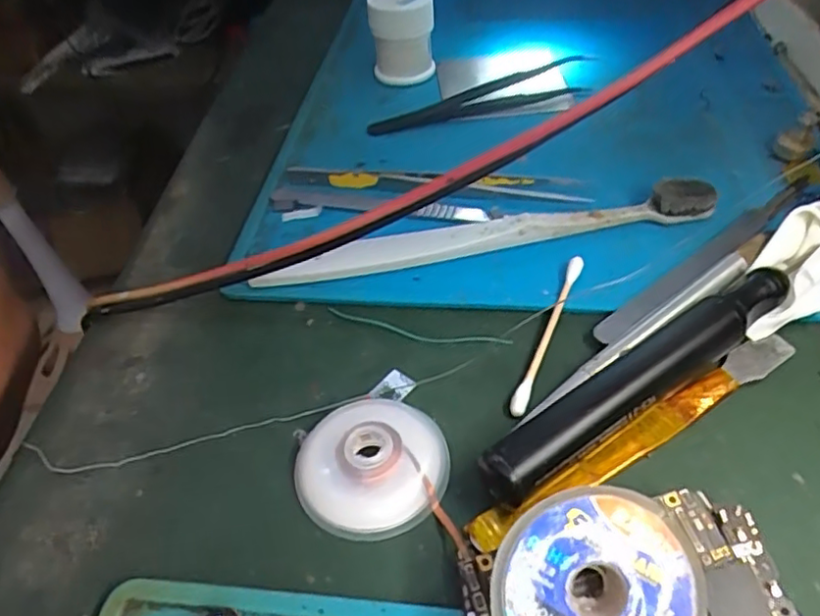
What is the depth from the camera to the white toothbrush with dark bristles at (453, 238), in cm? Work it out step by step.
Edge pixels: (251, 279), (717, 202)
Actual size across the view ≈ 18.3 cm
Size in pixels = √((717 − 251)² + (279 − 202)²) = 472 px
Focal length ≈ 620 px
Distance = focal length × actual size ÷ size in pixels = 620 × 18.3 ÷ 472 = 24.0 cm
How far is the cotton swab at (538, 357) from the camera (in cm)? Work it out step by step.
Edge pixels: (577, 255), (513, 417)
Actual size across the view ≈ 5.9 cm
Size in pixels = √((577 − 513)² + (417 − 255)²) = 174 px
Distance = focal length × actual size ÷ size in pixels = 620 × 5.9 ÷ 174 = 21.0 cm
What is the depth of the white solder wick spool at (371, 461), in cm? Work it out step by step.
Edge pixels: (293, 469), (450, 469)
Actual size across the view ≈ 4.6 cm
Size in pixels = 450 − 293 = 157 px
Distance = focal length × actual size ÷ size in pixels = 620 × 4.6 ÷ 157 = 18.2 cm
